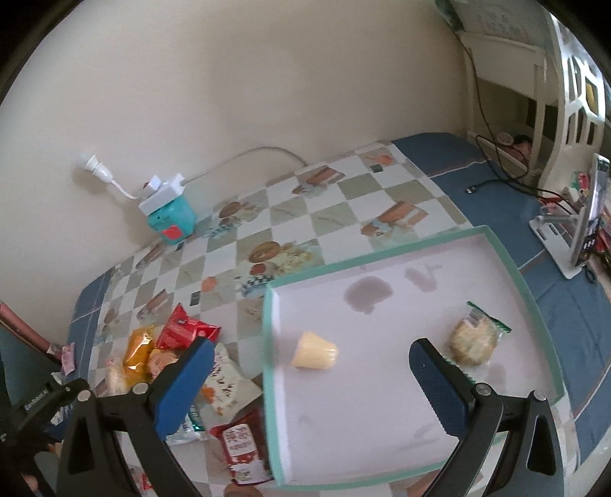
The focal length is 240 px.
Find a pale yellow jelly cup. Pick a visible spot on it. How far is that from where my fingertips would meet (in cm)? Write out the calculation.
Where the fingertips would meet: at (311, 334), depth: about 12.9 cm
Pale yellow jelly cup: at (313, 350), depth: about 20.9 cm
Forward = object depth - fingertip depth = 20.9 - 12.9 = 8.0 cm
Right of the fingertips: about 0.2 cm
Down from the fingertips: about 3.8 cm
Straight-line distance = sqrt(forward^2 + right^2 + down^2) = sqrt(8.0^2 + 0.2^2 + 3.8^2) = 8.9 cm
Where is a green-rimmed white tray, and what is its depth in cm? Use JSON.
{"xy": [396, 256], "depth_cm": 26.4}
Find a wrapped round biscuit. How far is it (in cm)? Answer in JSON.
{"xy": [475, 338], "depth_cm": 17.4}
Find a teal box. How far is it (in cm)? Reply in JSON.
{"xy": [171, 220], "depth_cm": 40.7}
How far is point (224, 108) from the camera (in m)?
0.34
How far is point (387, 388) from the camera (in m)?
0.20
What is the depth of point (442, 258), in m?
0.26
